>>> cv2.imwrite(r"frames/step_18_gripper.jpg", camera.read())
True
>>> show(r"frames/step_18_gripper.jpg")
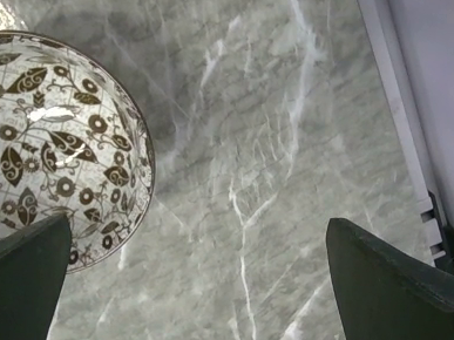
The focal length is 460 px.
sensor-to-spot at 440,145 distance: 31 centimeters.
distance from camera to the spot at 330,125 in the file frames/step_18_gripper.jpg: 27 centimeters.
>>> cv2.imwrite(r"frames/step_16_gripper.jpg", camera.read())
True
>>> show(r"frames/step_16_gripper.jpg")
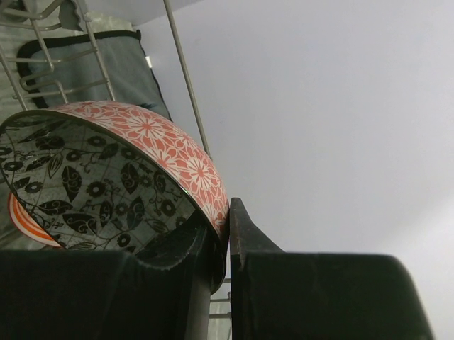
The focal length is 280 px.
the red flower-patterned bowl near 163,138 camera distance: 11 centimeters.
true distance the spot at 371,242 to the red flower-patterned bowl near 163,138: 61 centimeters.
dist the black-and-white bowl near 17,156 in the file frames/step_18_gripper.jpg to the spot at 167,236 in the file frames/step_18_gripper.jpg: 10 centimeters.
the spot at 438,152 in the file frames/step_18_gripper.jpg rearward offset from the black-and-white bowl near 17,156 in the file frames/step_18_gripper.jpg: 7 centimeters.
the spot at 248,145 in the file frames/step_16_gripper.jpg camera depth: 57 centimeters.
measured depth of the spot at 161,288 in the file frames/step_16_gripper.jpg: 5 centimeters.
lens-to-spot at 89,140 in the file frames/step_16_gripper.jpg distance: 15 centimeters.
